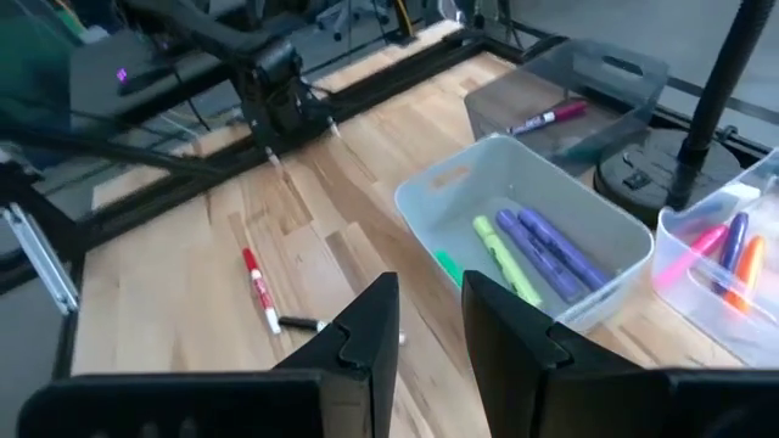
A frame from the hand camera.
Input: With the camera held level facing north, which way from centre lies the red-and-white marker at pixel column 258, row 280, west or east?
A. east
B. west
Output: B
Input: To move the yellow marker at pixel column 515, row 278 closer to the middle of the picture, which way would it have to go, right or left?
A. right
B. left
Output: B
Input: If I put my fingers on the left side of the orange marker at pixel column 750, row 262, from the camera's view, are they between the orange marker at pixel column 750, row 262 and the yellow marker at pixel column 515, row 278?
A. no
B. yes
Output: B
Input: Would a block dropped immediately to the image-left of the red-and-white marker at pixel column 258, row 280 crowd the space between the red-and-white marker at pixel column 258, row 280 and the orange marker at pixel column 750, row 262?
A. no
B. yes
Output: A
